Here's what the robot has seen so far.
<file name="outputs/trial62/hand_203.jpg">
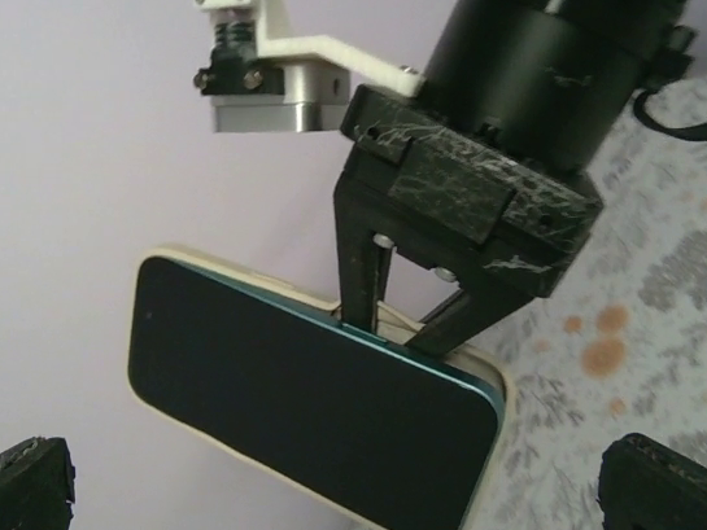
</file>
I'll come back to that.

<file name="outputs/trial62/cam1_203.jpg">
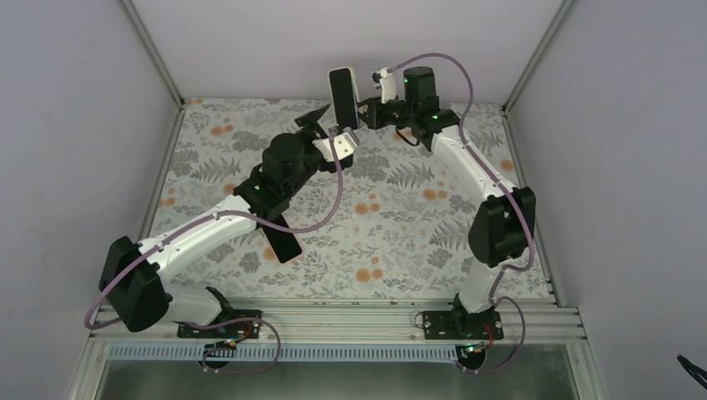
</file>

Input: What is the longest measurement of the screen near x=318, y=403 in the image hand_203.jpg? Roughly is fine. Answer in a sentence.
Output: At its longest, the screen near x=318, y=403 in the image hand_203.jpg measures roughly 14 centimeters.
